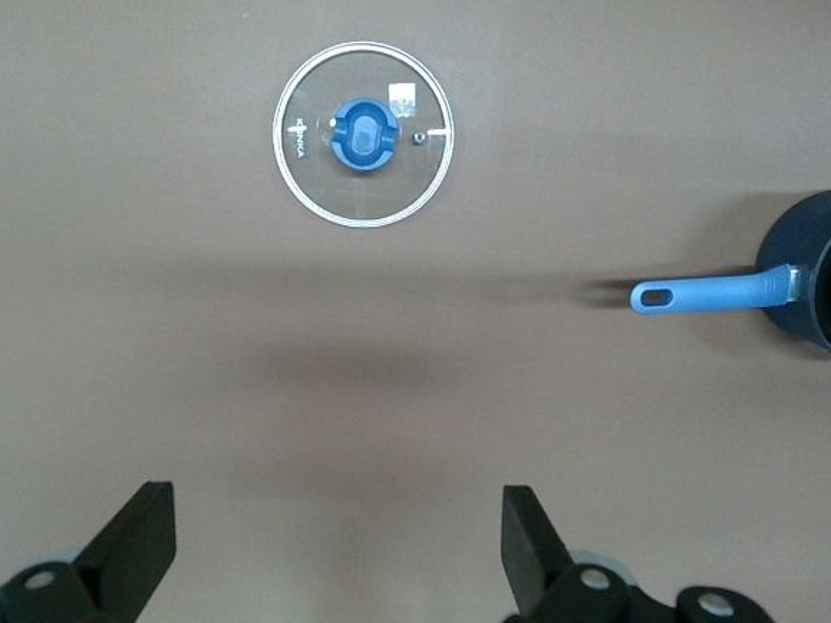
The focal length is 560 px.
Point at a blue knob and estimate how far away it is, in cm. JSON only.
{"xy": [363, 141], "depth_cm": 48.8}
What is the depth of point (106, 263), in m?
0.552
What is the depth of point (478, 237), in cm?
55.9
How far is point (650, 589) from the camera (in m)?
0.652
